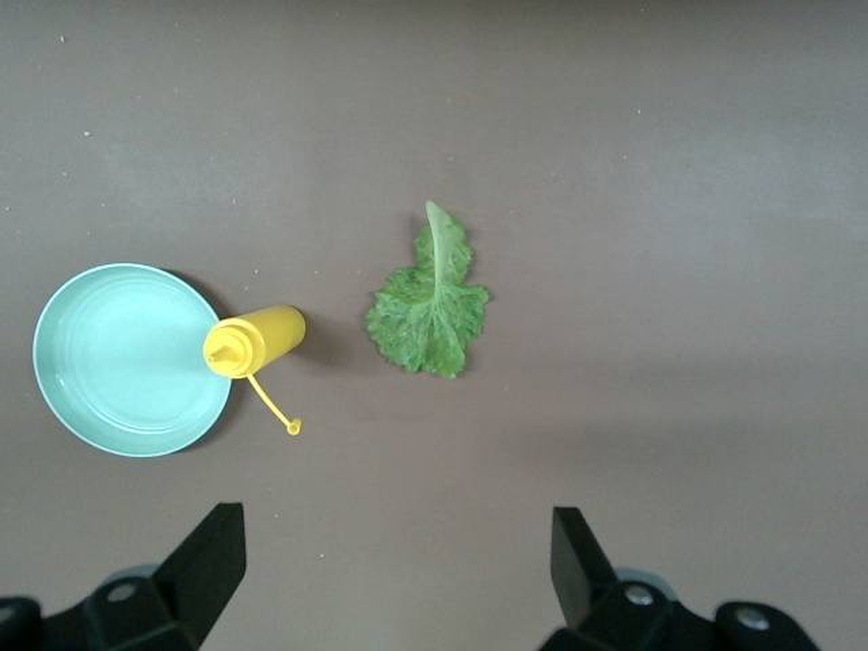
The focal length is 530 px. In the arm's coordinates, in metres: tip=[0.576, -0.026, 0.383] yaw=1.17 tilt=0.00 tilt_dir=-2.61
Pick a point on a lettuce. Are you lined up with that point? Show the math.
Lettuce: pixel (433, 303)
Where the gripper would land: (424, 344)
Error right in the picture ≈ 0.010 m
Error up in the picture ≈ 0.042 m
Picture right, in the arm's axes = (cos(yaw), sin(yaw)) = (cos(1.17), sin(1.17)) = (0.390, 0.921)
Picture up, in the arm's axes = (-sin(yaw), cos(yaw)) = (-0.921, 0.390)
Move = error right * picture right + error up * picture up = 0.010 * (0.390, 0.921) + 0.042 * (-0.921, 0.390) = (-0.035, 0.026) m
Target = tip + move = (0.576, -0.026) + (-0.035, 0.026) = (0.541, 0.000) m
Length of the move = sqrt((-0.035)^2 + 0.026^2) = 0.044 m
Lined up (within 0.02 m)? 0.044 >= 0.02, so no
